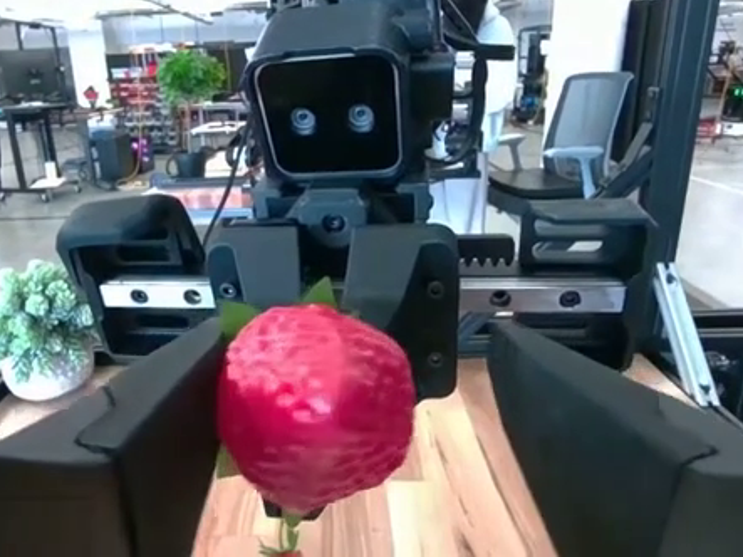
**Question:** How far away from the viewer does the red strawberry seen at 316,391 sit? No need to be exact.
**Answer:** 9 centimeters.

